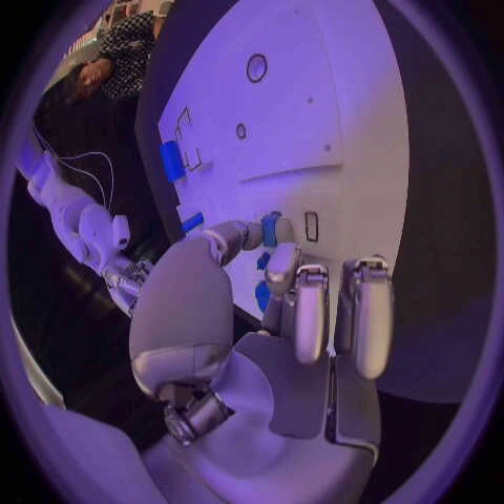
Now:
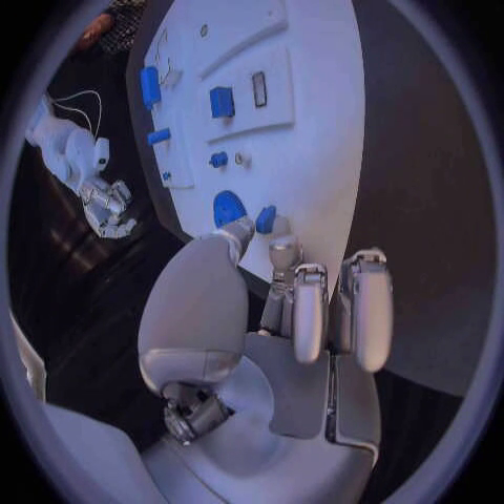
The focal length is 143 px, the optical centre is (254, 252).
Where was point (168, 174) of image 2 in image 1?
hidden
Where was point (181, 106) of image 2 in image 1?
[210, 196]
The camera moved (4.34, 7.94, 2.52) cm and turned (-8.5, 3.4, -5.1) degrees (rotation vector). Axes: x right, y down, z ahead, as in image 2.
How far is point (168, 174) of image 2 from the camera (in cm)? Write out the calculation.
In image 1: hidden, so can't triangulate
Depth by eye ≈ 27.1 cm
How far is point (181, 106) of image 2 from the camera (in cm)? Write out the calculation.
In image 1: (210, 196)
Lens distortion: too large to triangulate
Depth by eye ≈ 15.8 cm
